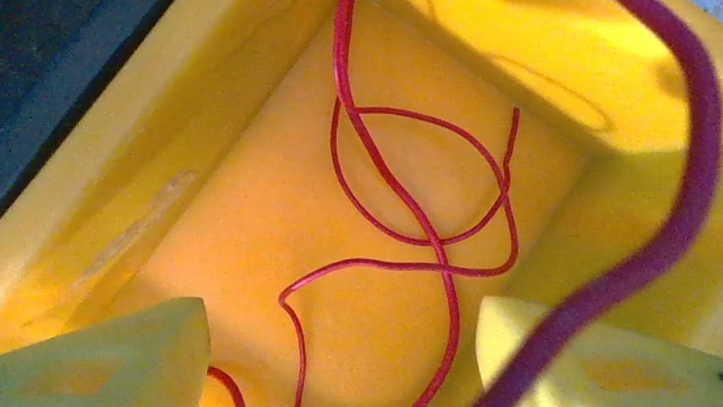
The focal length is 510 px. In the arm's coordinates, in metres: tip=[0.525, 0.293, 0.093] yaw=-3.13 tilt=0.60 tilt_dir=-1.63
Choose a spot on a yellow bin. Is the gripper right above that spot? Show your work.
Yellow bin: at (191, 186)
Where the gripper would land: (331, 273)
Offset right in the image ≈ -0.042 m
Offset up in the image ≈ 0.027 m
Image right, in the arm's axes = (cos(yaw), sin(yaw)) = (cos(-3.13), sin(-3.13)) = (-1.000, -0.012)
Image up, in the arm's axes = (-sin(yaw), cos(yaw)) = (0.012, -1.000)
Move = offset right × image right + offset up × image up = -0.042 × (-1.000, -0.012) + 0.027 × (0.012, -1.000) = (0.042, -0.026) m
Target = tip + move = (0.525, 0.293) + (0.042, -0.026) = (0.567, 0.267) m
Length of the move = √(0.042² + (-0.026)²) = 0.049 m
Lined up (within 0.02 m)? 0.049 ≥ 0.02, so no
